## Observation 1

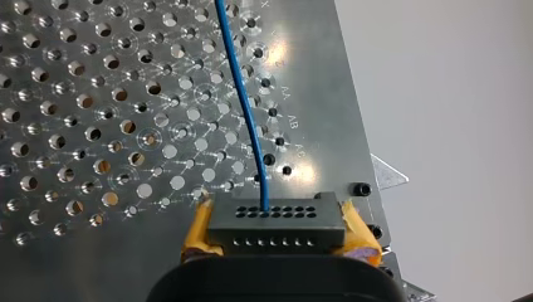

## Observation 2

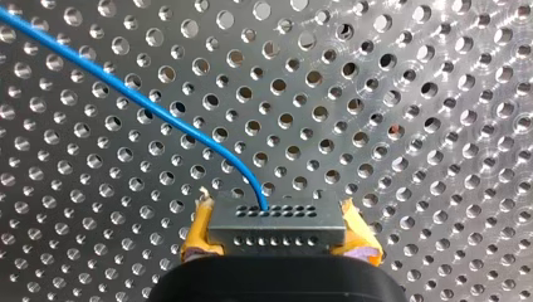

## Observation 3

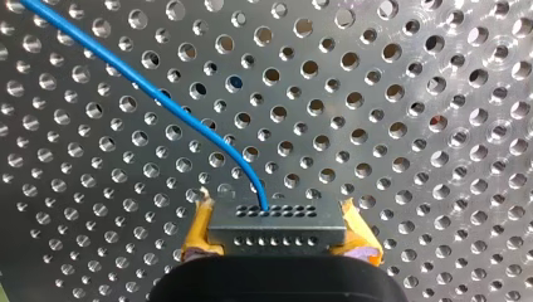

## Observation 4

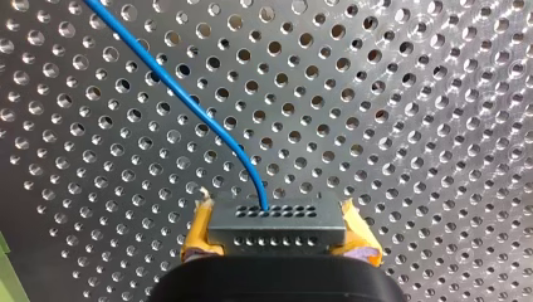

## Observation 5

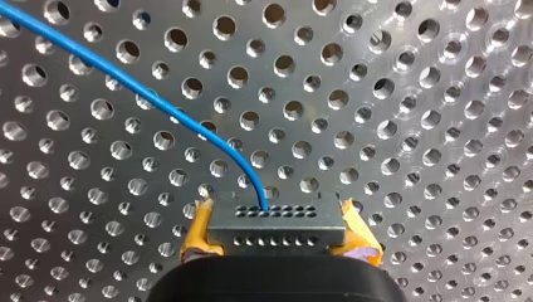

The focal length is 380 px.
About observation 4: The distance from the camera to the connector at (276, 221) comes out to 4.5 in.
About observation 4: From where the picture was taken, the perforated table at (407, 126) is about 10.2 in away.
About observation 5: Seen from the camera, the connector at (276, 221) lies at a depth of 4.5 in.
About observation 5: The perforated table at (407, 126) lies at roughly 6.9 in from the camera.
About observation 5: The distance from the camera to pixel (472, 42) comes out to 6.3 in.
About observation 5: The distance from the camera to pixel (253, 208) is 4.8 in.
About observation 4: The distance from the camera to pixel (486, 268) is 12.1 in.
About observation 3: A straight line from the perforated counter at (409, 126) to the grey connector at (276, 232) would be 4.8 in long.
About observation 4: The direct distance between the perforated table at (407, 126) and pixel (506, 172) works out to 3.3 in.
